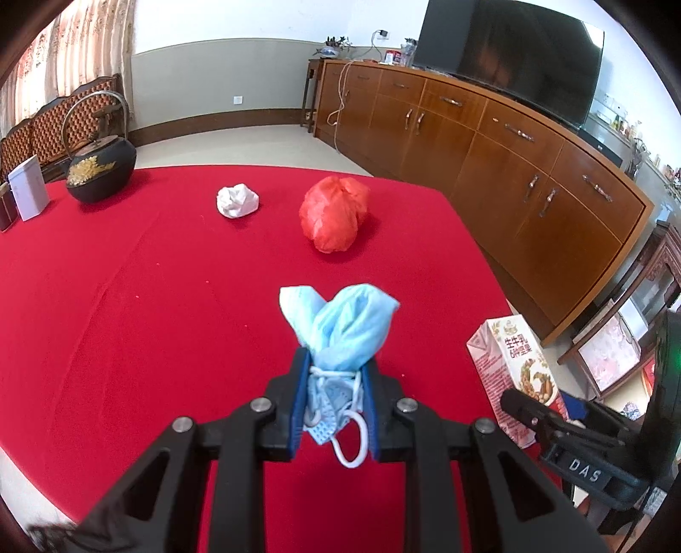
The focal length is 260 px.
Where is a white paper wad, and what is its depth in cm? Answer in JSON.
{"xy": [237, 201], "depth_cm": 27.0}
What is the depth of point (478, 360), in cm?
18.9
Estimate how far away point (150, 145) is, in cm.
175.3
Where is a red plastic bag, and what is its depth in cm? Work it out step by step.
Pixel: (334, 217)
Edge pixels: (303, 199), (359, 226)
Size in the image = √((359 − 303)² + (226 − 199)²) = 62 px
Real size ≈ 6.1 cm
Distance from the camera = focal length × real size ÷ size in the image = 260 × 6.1 ÷ 62 = 25.6 cm
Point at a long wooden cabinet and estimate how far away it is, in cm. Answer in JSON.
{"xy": [511, 162], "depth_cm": 75.8}
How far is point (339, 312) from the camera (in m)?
0.11
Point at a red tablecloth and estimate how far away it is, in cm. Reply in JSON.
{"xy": [128, 306], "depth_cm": 18.1}
